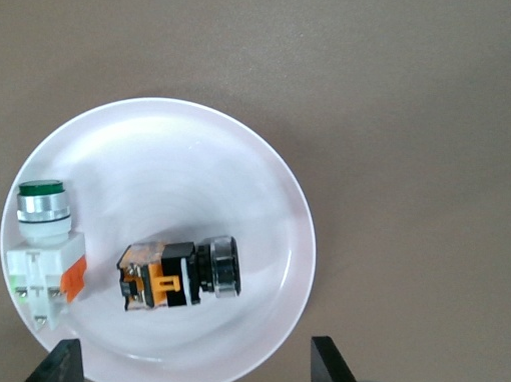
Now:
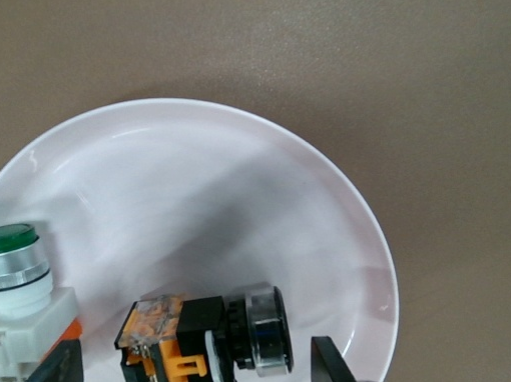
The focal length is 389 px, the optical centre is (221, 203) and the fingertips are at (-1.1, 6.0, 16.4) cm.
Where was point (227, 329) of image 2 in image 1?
[196, 259]
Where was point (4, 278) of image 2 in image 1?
[40, 214]
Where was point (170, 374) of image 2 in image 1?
[154, 289]
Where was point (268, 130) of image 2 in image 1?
[233, 126]
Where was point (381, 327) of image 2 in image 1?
[304, 272]
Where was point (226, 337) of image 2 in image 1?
[196, 264]
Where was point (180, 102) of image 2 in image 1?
[175, 101]
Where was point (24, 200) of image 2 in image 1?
[55, 163]
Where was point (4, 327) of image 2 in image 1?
[38, 249]
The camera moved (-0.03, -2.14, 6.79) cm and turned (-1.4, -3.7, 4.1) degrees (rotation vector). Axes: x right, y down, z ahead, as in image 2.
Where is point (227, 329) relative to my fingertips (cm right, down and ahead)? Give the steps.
In image 1: (196, 259)
Lens distortion: small
With the camera's turn undone = (196, 259) rotated by (1.4, 3.7, -4.1) degrees = (225, 250)
Disparity in y = 250 - 329 = -79 px
Pixels from centre = 250 - 203 = 47 px
Depth = (focal length * move down - pixels from centre * move ahead) / disparity = (389 * (-2.14) - 47 * 6.79) / (-79) = (-832.46 - 319.13) / (-79) = -1151.59 / (-79) = 14.6 cm
Right of the camera = (x - centre x) * depth / focal length = (227 - 221) * 14.6 / 389 = 0.2 cm
Down from the camera = (y - centre y) * depth / focal length = (329 - 203) * 14.6 / 389 = 4.7 cm
From the fingertips = (right, down, depth) - fingertips = (0.2, 4.7, 14.6) - (-1.1, 6.0, 16.4) = (1.3, -1.3, -1.8) cm
Is that point where the fingertips would close? maybe
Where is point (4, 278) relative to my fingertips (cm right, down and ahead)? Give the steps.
In image 1: (40, 214)
Lens distortion: small
With the camera's turn undone = (40, 214) rotated by (1.4, 3.7, -4.1) degrees = (71, 216)
Disparity in x = 71 - 4 = 67 px
Pixels from centre = 71 - 221 = -150 px
Depth = (focal length * move right - pixels from centre * move ahead) / disparity = (389 * (-0.03) - (-150) * 6.79) / 67 = (-11.67 - (-1018.5)) / 67 = 1006.83 / 67 = 15.0 cm
Right of the camera = (x - centre x) * depth / focal length = (4 - 221) * 15.0 / 389 = -8.4 cm
Down from the camera = (y - centre y) * depth / focal length = (278 - 203) * 15.0 / 389 = 2.9 cm
From the fingertips = (right, down, depth) - fingertips = (-8.4, 2.9, 15.0) - (-1.1, 6.0, 16.4) = (-7.3, -3.1, -1.4) cm
Is that point where the fingertips would close? no
